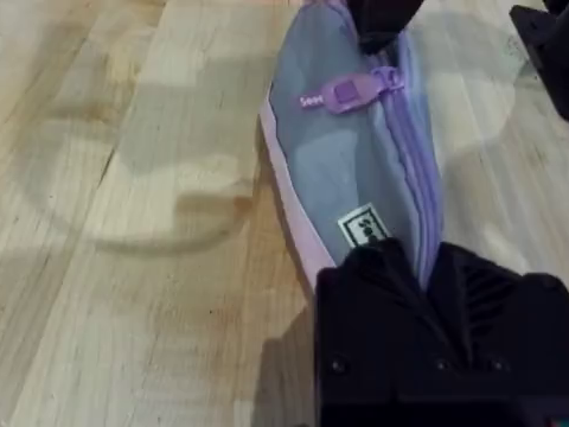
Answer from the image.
**What's the depth to the surface at (19, 215)? Answer in mm. Leave out the unit.**
242

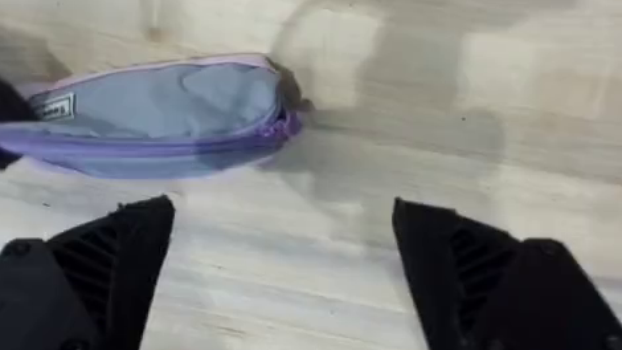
**What's the depth to the surface at (253, 35)? Answer in mm. Leave out the unit.**
368

